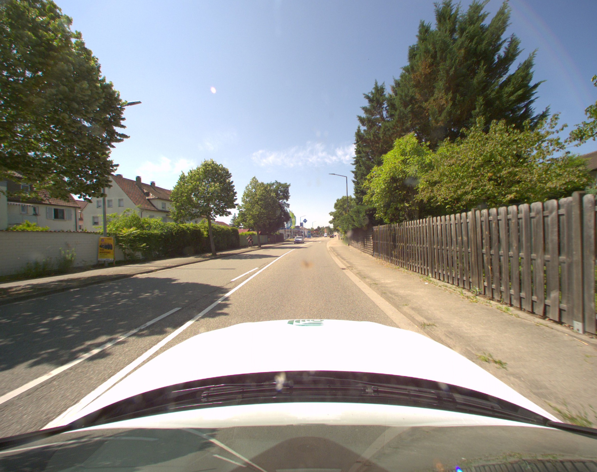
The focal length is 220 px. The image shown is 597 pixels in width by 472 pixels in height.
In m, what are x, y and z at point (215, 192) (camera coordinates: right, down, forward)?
(-6.35, -3.03, 16.26)

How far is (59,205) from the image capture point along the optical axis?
1084 inches

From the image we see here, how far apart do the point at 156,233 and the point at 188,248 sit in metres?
3.06

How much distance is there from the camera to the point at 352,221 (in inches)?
666

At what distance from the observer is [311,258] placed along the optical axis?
571 inches

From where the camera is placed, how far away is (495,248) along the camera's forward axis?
4469 millimetres

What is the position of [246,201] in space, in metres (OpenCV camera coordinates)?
(-7.59, -4.36, 30.08)

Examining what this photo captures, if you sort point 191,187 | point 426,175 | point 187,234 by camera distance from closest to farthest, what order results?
point 426,175 < point 191,187 < point 187,234

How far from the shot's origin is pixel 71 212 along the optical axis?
28696 millimetres

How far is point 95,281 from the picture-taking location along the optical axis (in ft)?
25.1

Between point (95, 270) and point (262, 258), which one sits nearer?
point (95, 270)

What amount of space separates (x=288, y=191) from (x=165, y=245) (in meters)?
45.2

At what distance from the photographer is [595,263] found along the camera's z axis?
2845mm

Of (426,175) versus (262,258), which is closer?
(426,175)

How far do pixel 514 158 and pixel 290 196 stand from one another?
185 ft

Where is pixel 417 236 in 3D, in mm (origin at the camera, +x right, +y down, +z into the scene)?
(3956, 47, 7707)

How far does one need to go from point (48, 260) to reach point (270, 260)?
985cm

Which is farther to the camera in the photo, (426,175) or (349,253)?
(349,253)

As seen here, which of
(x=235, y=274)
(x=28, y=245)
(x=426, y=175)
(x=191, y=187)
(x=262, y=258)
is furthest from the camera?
(x=191, y=187)

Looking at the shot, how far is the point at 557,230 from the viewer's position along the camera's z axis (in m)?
3.33

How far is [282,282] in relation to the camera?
7177mm

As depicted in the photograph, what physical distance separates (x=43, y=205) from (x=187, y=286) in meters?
33.3

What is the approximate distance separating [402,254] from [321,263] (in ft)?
14.1
